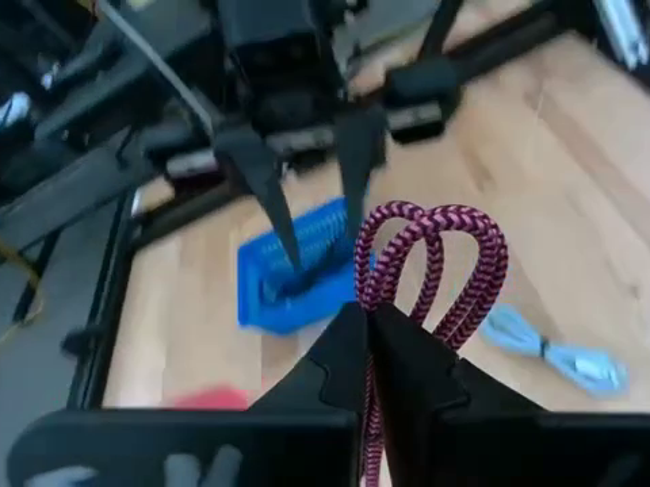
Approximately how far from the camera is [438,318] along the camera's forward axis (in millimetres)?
404

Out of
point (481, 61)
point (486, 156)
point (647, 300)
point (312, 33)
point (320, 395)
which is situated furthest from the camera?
point (481, 61)

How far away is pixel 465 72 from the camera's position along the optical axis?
0.570 m

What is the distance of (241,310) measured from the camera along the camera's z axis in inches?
17.69

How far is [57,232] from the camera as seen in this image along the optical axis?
3086 millimetres

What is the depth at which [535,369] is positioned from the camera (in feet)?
1.107

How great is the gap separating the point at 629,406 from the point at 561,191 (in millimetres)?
204

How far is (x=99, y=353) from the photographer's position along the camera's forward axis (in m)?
0.597

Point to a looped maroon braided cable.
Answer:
(436, 260)

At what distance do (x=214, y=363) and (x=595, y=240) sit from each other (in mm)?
412

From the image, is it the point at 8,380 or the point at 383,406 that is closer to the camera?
the point at 383,406

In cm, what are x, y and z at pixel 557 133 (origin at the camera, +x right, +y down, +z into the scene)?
(24.5, -11.6, 45.8)

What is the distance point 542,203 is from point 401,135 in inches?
8.55

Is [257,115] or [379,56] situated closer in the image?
[257,115]

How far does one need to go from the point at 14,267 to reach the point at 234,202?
3185 mm

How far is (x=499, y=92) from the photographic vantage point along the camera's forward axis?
21.12 inches

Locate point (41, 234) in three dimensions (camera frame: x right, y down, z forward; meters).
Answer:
(-2.041, -0.063, 3.153)

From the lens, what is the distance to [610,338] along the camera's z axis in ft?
1.063
